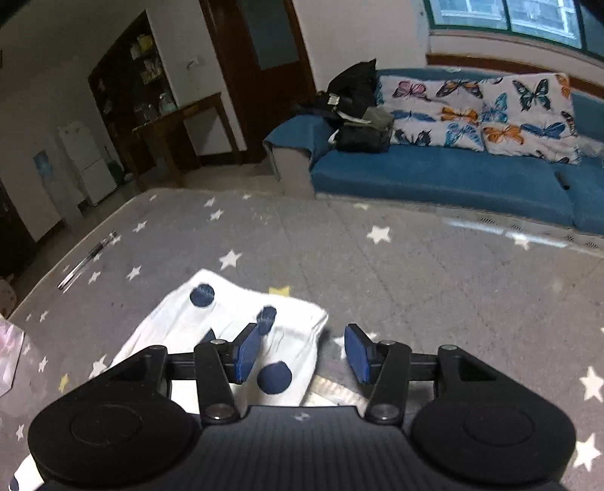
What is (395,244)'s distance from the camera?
0.238m

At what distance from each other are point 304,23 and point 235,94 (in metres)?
0.947

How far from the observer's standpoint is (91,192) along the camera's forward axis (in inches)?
128.96

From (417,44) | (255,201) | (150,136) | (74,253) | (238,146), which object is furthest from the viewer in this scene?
(238,146)

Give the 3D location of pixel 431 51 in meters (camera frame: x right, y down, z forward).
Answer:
(0.923, -1.505, 1.431)

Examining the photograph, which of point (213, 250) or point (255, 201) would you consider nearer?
point (213, 250)

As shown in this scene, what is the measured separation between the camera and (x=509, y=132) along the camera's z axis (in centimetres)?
98.8

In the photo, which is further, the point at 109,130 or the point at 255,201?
the point at 109,130

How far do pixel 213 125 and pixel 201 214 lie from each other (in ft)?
8.417

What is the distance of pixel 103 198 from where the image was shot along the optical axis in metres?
3.482

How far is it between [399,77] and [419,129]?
0.384 meters

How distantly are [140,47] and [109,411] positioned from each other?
3.770 meters

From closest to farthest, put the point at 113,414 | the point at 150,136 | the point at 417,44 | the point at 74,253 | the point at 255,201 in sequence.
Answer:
the point at 113,414 < the point at 255,201 < the point at 74,253 < the point at 417,44 < the point at 150,136

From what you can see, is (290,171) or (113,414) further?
(290,171)

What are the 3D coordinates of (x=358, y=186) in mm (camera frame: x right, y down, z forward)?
(222, -296, 1061)

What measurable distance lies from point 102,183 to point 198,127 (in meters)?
2.182

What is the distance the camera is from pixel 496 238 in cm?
21.1

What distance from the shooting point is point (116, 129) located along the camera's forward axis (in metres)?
3.346

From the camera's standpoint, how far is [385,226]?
261 mm

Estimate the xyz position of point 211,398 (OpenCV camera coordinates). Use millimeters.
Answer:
(-22, 33, 60)

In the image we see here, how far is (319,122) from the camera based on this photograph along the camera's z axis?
1.181 meters

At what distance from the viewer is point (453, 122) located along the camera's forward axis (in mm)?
1127

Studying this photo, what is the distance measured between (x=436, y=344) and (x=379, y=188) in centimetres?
94.1
